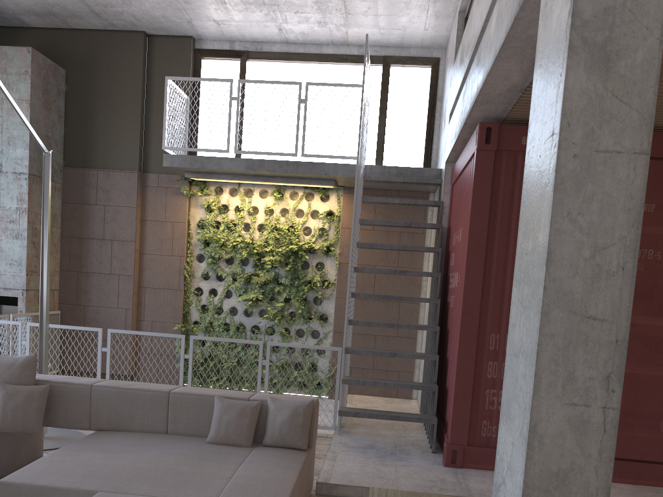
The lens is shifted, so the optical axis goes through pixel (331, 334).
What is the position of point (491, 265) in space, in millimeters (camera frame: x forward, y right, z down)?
(5087, 1430, -619)

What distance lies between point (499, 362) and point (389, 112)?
183 inches

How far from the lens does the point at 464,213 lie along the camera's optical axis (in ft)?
18.4

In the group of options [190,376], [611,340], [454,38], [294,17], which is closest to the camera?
[611,340]

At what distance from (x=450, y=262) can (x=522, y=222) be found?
3.94 m

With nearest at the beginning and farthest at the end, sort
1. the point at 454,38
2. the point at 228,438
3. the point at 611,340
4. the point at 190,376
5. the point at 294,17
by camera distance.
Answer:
the point at 611,340 → the point at 228,438 → the point at 190,376 → the point at 454,38 → the point at 294,17

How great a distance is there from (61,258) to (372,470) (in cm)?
613

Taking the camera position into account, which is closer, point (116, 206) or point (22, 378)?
point (22, 378)

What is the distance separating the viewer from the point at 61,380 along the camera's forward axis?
4.44 m

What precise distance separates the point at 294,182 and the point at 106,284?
10.7 feet

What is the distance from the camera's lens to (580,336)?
85.6 inches

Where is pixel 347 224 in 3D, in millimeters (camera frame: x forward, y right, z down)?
(8167, 228, -1571)

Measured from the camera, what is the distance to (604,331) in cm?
216

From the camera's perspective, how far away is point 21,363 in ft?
14.1

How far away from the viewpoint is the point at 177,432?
14.3ft

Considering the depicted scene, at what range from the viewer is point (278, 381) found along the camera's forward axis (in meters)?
8.57

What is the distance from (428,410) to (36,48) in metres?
7.66

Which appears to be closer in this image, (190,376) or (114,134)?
(190,376)

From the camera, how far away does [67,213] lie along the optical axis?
846 cm

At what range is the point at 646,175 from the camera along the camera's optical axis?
2.11m

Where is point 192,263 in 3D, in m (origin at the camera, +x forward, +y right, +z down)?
(8.61, -2.11, -1.07)

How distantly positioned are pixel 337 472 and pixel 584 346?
3045 mm
